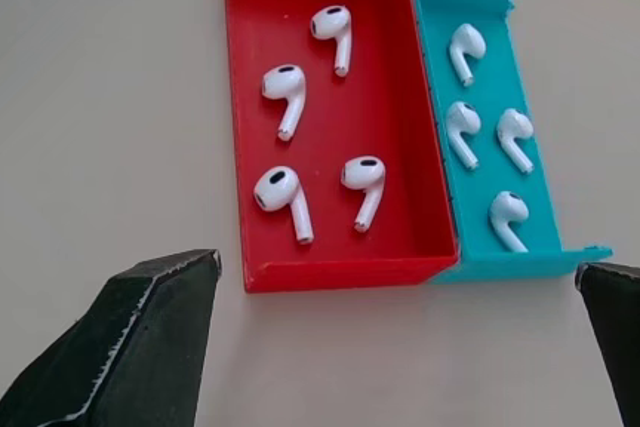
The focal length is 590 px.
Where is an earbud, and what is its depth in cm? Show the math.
Location: (277, 189)
Edge pixels: (263, 174), (310, 222)
Apparent span = √((310 − 263)² + (222 − 174)²) = 67 px
Physical span ≈ 2.5 cm
Distance = focal length × physical span ÷ apparent span = 590 × 2.5 ÷ 67 = 22.0 cm
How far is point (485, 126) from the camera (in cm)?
28.2
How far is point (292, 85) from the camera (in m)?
0.239
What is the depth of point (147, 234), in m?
0.211
